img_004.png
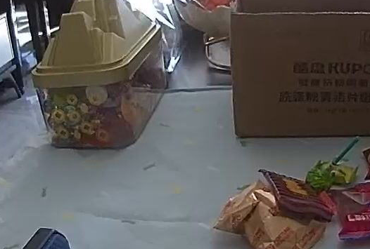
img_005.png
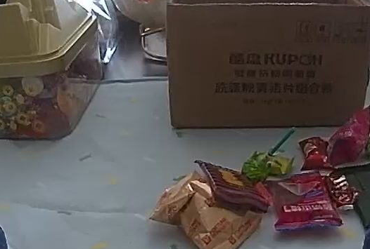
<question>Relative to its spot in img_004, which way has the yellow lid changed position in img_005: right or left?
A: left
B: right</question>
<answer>A</answer>
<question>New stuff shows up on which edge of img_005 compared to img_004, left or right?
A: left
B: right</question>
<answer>B</answer>
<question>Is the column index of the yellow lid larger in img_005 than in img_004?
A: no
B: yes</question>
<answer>A</answer>
